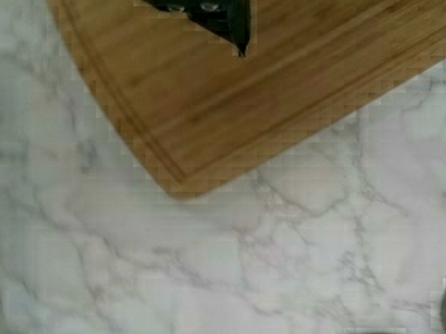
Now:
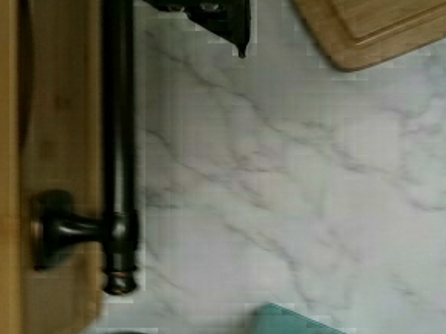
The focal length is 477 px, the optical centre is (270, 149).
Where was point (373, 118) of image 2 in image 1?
[213, 237]
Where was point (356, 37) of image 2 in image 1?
[185, 173]
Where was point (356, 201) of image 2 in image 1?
[206, 316]
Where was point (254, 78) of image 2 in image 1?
[103, 213]
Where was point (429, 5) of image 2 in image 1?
[244, 137]
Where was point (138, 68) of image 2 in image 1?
out of view
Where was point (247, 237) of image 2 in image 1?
out of view
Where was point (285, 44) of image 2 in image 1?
[128, 180]
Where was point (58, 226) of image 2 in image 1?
out of view
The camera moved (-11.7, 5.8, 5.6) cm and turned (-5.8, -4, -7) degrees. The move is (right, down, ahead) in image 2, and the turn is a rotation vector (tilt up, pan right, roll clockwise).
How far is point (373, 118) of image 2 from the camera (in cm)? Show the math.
Same point in image 1: (213, 237)
Lens distortion: small
Corrected for the turn = (213, 237) rotated by (5.8, 4, 7) degrees = (240, 182)
Shift in x = 240 - 373 = -133 px
Pixels from centre = 240 - 270 = -30 px
Depth = (focal length × move right - pixels from centre × move ahead) / shift = (477 × (-11.7) - (-30) × 5.6) / (-133) = (-5580.9 - (-168)) / (-133) = -5412.9 / (-133) = 40.7 cm
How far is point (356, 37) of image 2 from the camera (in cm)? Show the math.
Same point in image 1: (185, 173)
Lens distortion: small
Corrected for the turn = (185, 173) rotated by (5.8, 4, 7) degrees = (220, 116)
Shift in x = 220 - 356 = -136 px
Pixels from centre = 220 - 270 = -50 px
Depth = (focal length × move right - pixels from centre × move ahead) / shift = (477 × (-11.7) - (-50) × 5.6) / (-136) = (-5580.9 - (-280)) / (-136) = -5300.9 / (-136) = 39.0 cm
